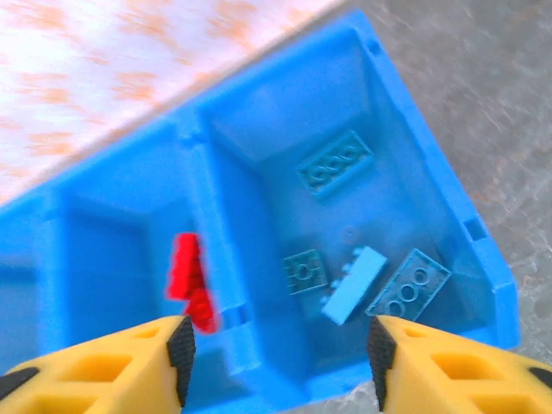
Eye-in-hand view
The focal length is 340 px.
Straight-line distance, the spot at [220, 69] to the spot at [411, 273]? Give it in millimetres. 345
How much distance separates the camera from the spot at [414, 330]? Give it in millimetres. 80
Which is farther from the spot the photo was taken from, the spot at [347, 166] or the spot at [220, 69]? spot at [220, 69]
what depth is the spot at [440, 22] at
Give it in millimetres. 335
